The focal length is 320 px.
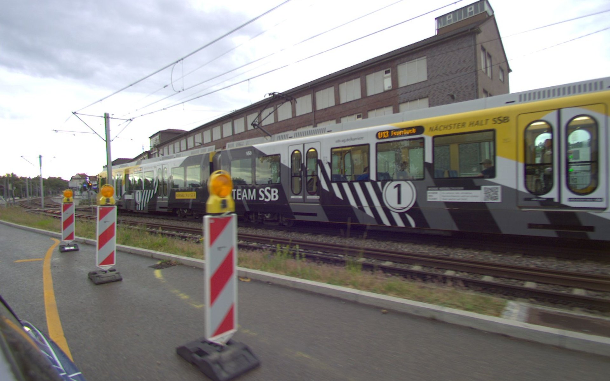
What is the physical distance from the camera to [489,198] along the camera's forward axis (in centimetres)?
766

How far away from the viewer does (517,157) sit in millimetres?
7287

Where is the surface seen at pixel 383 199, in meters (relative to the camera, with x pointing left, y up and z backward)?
(-2.48, -0.30, -9.48)

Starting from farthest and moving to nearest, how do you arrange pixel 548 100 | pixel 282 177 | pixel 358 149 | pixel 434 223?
pixel 282 177 > pixel 358 149 > pixel 434 223 > pixel 548 100

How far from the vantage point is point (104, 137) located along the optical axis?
23236 millimetres

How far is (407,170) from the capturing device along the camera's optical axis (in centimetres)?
1080

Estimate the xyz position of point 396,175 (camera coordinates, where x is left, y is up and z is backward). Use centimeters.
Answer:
(-280, 39, -920)

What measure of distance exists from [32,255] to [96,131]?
59.8 ft

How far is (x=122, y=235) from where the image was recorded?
32.0 feet

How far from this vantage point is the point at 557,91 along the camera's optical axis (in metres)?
7.00

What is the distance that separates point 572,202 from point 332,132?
6481mm

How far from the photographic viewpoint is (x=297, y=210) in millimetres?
12260

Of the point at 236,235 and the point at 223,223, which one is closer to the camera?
the point at 236,235

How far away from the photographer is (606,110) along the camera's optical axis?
6.32 m

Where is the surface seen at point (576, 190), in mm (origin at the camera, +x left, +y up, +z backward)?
(-5794, -16, -6651)

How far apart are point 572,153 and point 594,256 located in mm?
2184

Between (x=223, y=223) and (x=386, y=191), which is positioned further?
(x=223, y=223)

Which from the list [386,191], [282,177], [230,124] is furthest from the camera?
[230,124]

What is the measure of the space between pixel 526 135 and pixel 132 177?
22.3 meters

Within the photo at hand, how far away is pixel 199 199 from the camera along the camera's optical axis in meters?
16.2

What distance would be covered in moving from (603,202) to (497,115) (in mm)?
2675

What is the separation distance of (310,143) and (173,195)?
408 inches

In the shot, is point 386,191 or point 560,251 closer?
point 560,251
